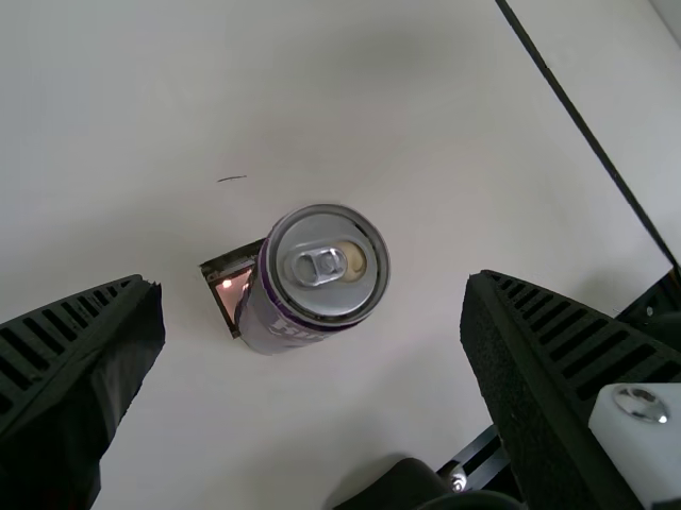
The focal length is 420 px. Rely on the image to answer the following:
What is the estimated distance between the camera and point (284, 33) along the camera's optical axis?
38.8 cm

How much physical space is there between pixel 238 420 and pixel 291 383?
0.043 metres

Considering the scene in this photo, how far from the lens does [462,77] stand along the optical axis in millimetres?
448

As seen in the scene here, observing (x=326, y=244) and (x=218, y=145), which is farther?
(x=218, y=145)

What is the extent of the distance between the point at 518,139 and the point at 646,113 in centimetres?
23.8

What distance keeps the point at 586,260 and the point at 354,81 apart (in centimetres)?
30.2

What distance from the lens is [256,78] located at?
36.4 cm

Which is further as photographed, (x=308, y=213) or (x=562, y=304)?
(x=308, y=213)

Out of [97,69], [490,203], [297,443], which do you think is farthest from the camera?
[490,203]

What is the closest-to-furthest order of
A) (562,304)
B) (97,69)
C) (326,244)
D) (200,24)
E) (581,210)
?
1. (562,304)
2. (326,244)
3. (97,69)
4. (200,24)
5. (581,210)

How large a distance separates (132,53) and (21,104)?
90 mm

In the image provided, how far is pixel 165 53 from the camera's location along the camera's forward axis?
1.122ft

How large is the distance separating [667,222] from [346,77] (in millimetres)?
422

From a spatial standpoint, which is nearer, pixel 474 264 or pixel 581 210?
pixel 474 264

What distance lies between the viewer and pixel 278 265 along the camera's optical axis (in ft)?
0.591

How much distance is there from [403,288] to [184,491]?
0.706ft

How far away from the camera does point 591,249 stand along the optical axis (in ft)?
1.440

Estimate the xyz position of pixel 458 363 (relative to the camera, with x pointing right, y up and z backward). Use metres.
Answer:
(0.099, -0.098, -0.349)

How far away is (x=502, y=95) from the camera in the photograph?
0.460 metres

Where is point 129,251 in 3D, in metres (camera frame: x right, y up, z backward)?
(-0.149, -0.002, -0.290)

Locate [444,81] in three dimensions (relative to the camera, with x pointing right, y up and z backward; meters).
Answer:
(0.110, 0.177, -0.438)

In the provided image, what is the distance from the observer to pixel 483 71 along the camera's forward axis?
0.462 meters

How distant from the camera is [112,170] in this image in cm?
30.2
